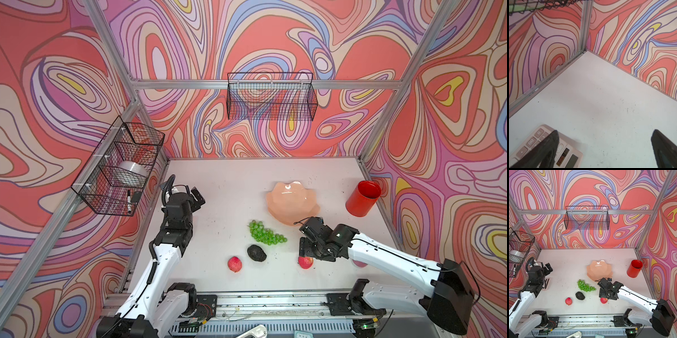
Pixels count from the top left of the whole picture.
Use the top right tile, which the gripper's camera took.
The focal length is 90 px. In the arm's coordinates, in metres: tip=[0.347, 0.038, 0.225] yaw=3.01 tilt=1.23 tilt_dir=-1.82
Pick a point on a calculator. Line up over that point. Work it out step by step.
Calculator: pixel (533, 141)
Where the gripper would land: (579, 159)
Gap right in the image: about -0.113 m
Gap up in the image: about 0.032 m
Image right, in the arm's axes = (cos(yaw), sin(yaw)) = (cos(3.01), sin(3.01)) = (-0.991, 0.131)
Image up, in the arm's axes = (-sin(yaw), cos(yaw)) = (-0.131, -0.991)
Move = gap right * image right + gap up * image up = -0.113 * (-0.991, 0.131) + 0.032 * (-0.131, -0.991) = (0.108, -0.047) m
New position = tip + move = (0.347, 0.038) + (0.108, -0.047) = (0.455, -0.009) m
Distance to move = sqrt(0.108^2 + (-0.047)^2) = 0.118 m
Lined up before moving (within 0.02 m)? 0.118 >= 0.02, so no
